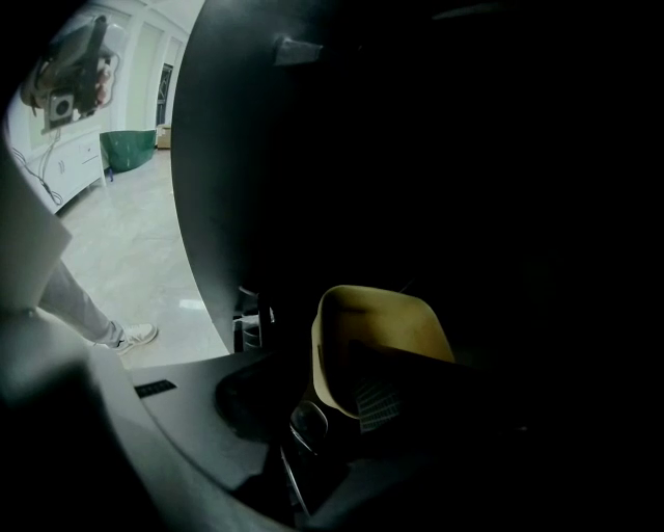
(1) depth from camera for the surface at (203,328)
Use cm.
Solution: 59.3cm
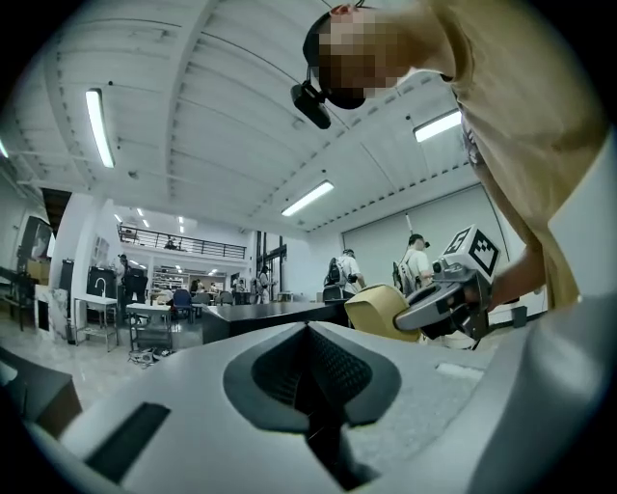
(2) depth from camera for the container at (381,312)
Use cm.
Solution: 19.8cm
